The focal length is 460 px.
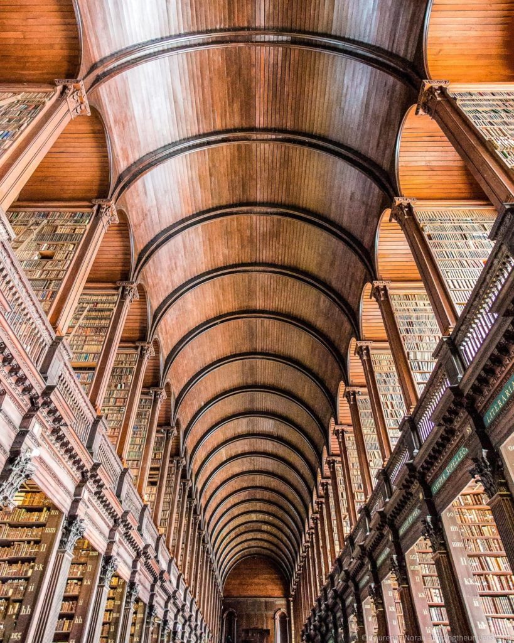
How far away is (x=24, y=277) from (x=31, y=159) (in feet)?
5.76

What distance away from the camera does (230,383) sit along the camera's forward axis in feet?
71.2

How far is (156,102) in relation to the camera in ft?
34.9

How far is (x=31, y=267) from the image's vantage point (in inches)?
324

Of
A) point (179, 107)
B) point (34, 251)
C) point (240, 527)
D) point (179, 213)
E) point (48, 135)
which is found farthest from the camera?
point (240, 527)

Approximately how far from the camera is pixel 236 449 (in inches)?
1049

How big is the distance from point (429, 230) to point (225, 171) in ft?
21.4

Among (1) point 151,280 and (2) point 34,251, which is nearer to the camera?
(2) point 34,251

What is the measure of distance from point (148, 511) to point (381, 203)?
998 centimetres

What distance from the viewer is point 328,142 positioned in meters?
11.7

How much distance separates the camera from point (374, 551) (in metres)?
10.9

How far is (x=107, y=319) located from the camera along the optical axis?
10.9 meters

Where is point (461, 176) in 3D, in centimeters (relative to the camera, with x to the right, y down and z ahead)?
(447, -318, 998)

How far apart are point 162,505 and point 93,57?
45.3ft

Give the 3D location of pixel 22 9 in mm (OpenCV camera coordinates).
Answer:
(-3946, -5238, 7668)

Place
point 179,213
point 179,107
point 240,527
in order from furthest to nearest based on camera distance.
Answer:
1. point 240,527
2. point 179,213
3. point 179,107

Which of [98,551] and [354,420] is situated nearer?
[98,551]

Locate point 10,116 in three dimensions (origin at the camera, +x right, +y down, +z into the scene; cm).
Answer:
(-375, -313, 696)

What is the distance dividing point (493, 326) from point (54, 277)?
6934 millimetres

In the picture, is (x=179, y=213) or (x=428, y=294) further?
(x=179, y=213)

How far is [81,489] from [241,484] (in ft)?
78.4

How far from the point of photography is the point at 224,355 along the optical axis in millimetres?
20000

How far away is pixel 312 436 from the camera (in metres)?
22.2
